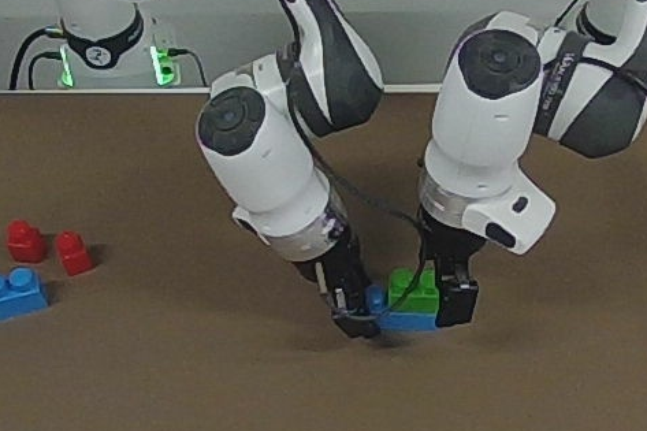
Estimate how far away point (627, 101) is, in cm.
73.4
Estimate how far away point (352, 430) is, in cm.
93.4
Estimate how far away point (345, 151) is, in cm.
117.4
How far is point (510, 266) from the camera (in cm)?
106.7
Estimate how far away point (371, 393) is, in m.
0.962
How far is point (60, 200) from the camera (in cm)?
111.0
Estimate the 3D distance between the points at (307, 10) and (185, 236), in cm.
39.2
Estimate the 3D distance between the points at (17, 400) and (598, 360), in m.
0.669
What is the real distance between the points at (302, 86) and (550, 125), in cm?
23.8
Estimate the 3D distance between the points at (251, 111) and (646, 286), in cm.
56.7
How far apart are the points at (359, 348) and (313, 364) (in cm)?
5.7
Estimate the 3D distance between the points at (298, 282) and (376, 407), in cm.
19.5
